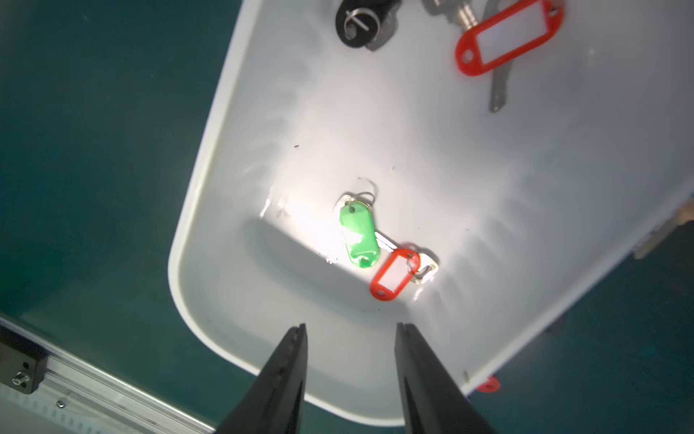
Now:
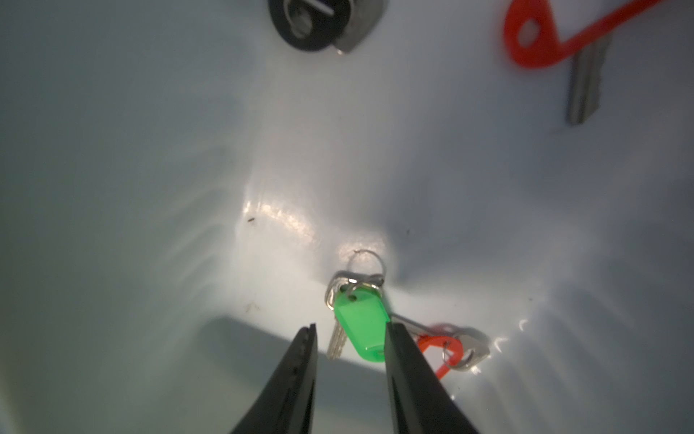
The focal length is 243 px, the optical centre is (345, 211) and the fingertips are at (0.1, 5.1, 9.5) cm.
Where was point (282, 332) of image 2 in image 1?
[299, 237]
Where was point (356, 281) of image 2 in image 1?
[356, 199]
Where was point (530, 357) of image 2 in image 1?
[463, 270]
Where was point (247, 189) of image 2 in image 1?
[299, 124]
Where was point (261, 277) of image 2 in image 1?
[293, 191]
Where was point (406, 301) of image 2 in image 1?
[386, 220]
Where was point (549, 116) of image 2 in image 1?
[478, 105]
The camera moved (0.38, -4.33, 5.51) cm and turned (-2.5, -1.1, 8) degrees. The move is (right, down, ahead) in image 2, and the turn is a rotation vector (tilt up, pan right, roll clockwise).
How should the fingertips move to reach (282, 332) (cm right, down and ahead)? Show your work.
Same point in image 1: (299, 237)
Lens distortion: small
With the camera's turn undone = (299, 237) rotated by (2.5, 1.1, -8) degrees = (307, 232)
Shift in y = 232 - 332 = -100 px
Pixels from centre = 232 - 211 = 21 px
Depth = (focal length * move down - pixels from centre * move ahead) / shift = (243 * (-4.33) - 21 * 5.51) / (-100) = (-1052.19 - 115.71) / (-100) = -1167.9 / (-100) = 11.7 cm
Right of the camera: about -3.0 cm
Down from the camera: about 5.4 cm
From the fingertips = (right, down, depth) - fingertips = (-3.0, 5.4, 11.7) - (0.1, 5.1, 9.5) = (-3.1, 0.3, 2.2) cm
If I closed now, would that point be between the fingertips? no
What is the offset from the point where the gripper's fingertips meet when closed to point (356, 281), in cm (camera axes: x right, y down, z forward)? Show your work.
Same point in image 1: (356, 199)
Lens distortion: small
With the camera's turn undone = (356, 199) rotated by (2.5, 1.1, -8) degrees = (358, 187)
Shift in y = 187 - 281 = -94 px
Pixels from centre = 187 - 211 = -24 px
Depth = (focal length * move down - pixels from centre * move ahead) / shift = (243 * (-4.33) - (-24) * 5.51) / (-94) = (-1052.19 - (-132.24)) / (-94) = -919.95 / (-94) = 9.8 cm
Right of the camera: about 0.5 cm
Down from the camera: about 2.6 cm
From the fingertips = (right, down, depth) - fingertips = (0.5, 2.6, 9.8) - (0.1, 5.1, 9.5) = (0.4, -2.5, 0.3) cm
If I closed now, would that point be between the fingertips? no
